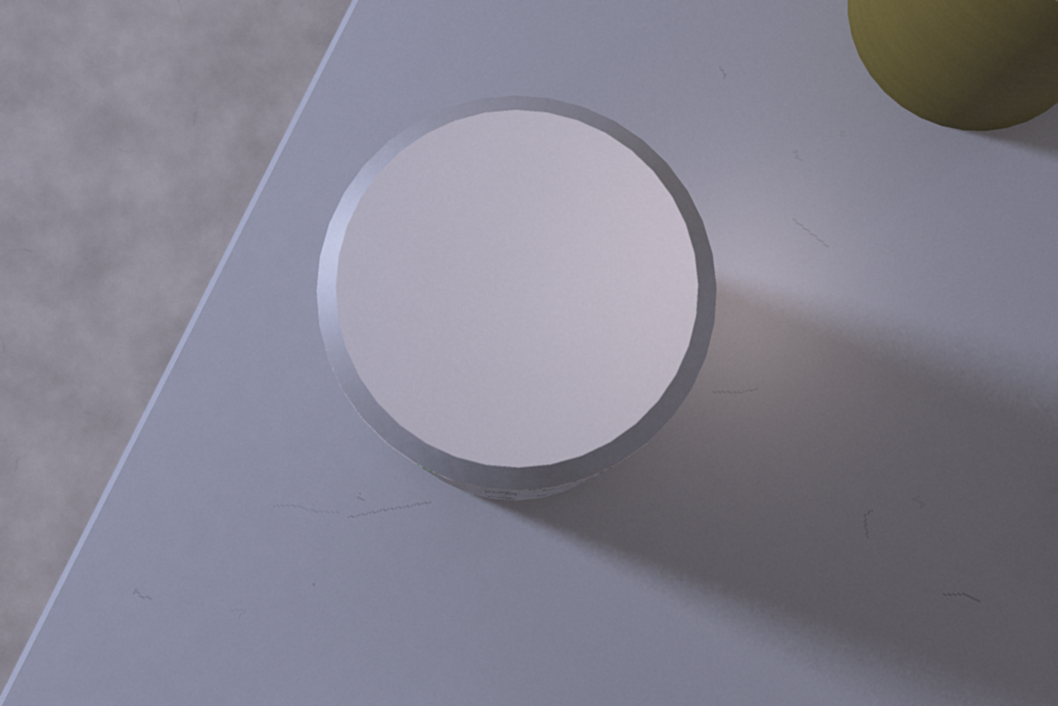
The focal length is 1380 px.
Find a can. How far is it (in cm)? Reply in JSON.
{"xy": [517, 295], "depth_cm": 25.0}
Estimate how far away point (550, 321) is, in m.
0.250
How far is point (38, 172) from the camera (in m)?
1.259
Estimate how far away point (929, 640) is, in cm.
35.2
